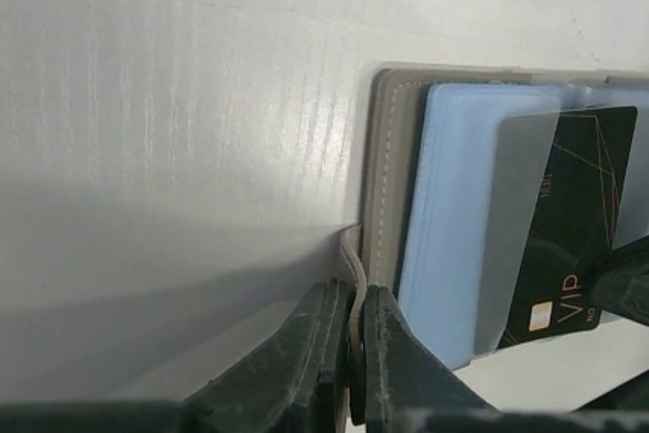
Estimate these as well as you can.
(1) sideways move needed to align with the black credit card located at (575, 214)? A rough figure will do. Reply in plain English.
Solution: Laterally, the black credit card located at (575, 214) lies away from the gripper tips by 7 cm right.
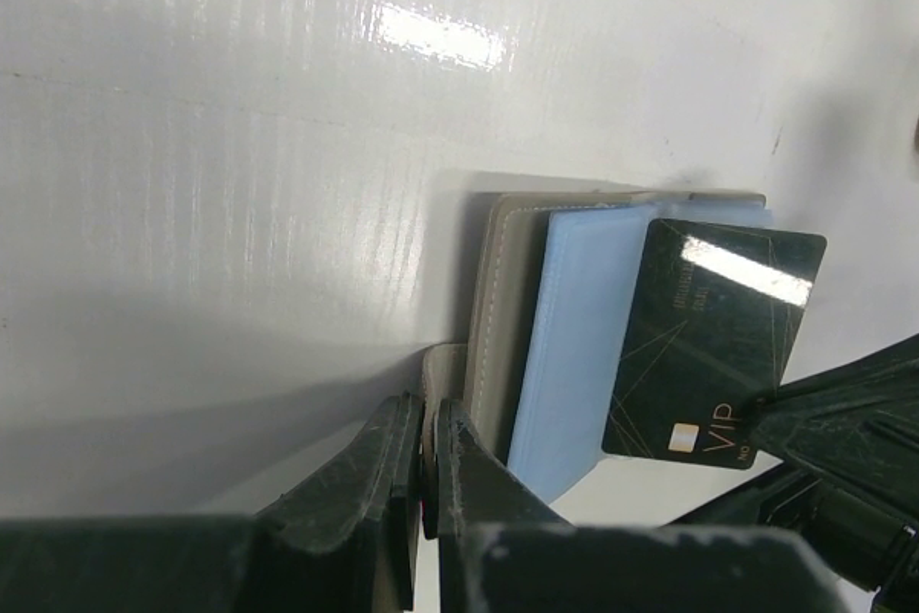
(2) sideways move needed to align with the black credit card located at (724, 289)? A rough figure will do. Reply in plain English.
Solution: Laterally, the black credit card located at (724, 289) lies away from the gripper tips by 9 cm right.
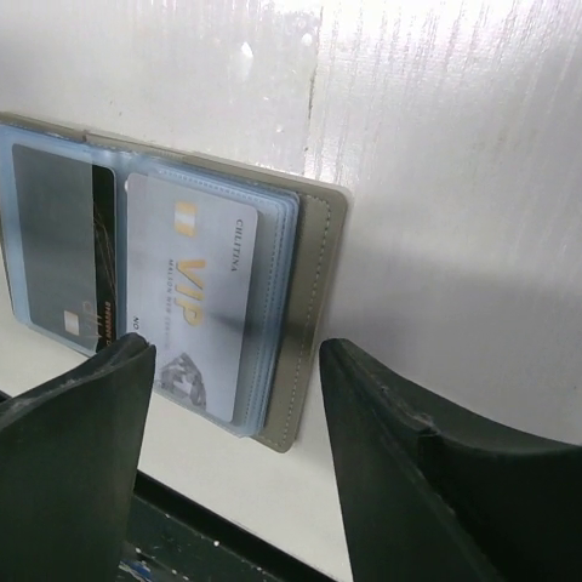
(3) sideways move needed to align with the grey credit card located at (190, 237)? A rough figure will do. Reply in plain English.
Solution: Laterally, the grey credit card located at (190, 237) lies away from the gripper tips by 2 cm left.
